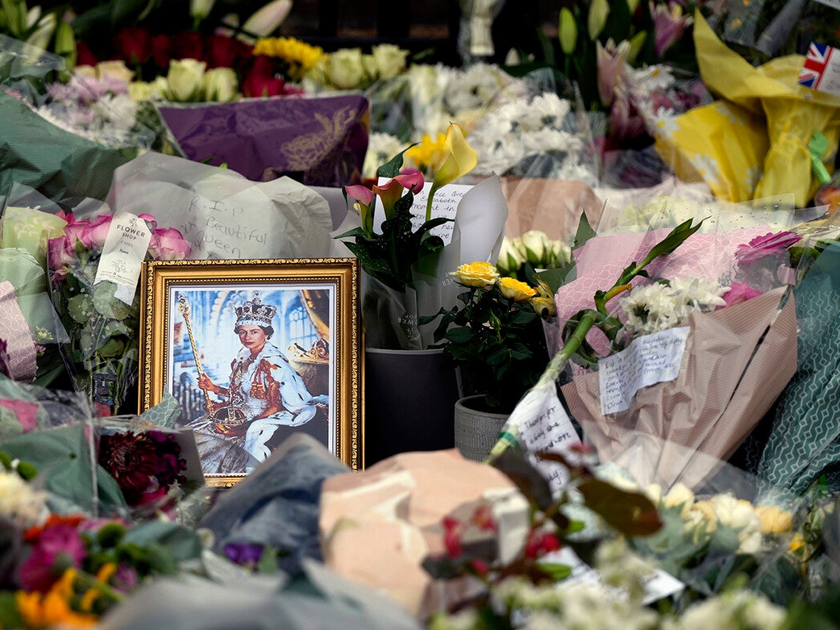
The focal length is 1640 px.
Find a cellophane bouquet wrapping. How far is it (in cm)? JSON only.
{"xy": [688, 344], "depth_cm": 179.1}
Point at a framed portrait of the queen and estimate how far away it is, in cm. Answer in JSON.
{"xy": [255, 355], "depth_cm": 204.0}
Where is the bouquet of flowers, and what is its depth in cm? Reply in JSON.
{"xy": [102, 302], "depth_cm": 206.0}
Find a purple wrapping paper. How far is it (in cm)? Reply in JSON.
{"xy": [277, 135], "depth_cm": 244.2}
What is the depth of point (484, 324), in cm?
198.6
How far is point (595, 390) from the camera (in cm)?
184.0
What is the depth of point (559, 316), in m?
1.907
